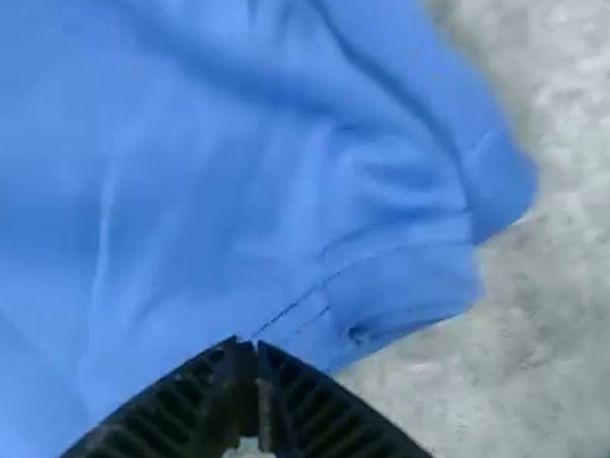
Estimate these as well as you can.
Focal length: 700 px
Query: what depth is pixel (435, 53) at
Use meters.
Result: 0.145 m
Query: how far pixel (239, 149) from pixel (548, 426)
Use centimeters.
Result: 11.4 cm
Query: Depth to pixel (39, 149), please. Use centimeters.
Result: 16.3 cm
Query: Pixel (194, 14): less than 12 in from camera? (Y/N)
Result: Y
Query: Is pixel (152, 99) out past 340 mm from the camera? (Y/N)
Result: N
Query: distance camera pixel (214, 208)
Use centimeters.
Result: 16.1 cm
